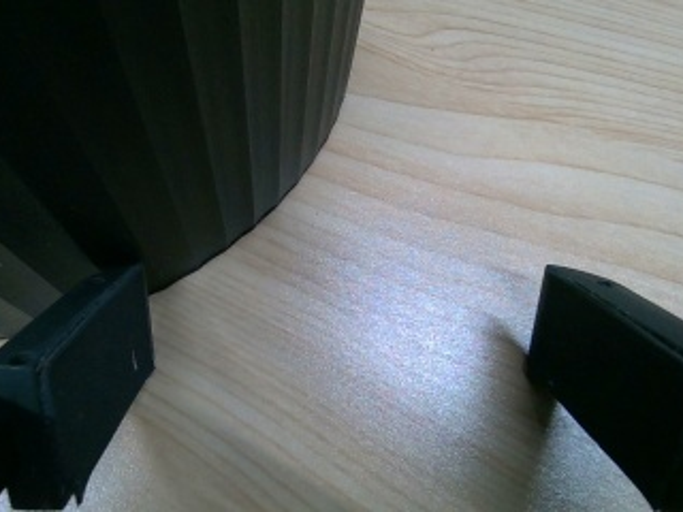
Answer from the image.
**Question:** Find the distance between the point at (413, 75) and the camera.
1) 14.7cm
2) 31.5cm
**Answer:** 1) 14.7cm

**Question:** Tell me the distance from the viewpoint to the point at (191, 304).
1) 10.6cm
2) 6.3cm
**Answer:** 1) 10.6cm

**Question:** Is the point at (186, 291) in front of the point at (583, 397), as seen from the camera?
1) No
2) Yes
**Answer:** 1) No

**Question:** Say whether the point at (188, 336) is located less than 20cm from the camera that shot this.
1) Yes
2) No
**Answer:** 1) Yes

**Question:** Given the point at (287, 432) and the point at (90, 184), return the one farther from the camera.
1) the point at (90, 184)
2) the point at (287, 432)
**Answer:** 2) the point at (287, 432)

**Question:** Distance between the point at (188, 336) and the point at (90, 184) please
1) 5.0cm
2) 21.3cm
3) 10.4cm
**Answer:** 1) 5.0cm

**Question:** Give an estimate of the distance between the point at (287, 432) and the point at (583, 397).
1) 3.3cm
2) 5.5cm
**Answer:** 2) 5.5cm

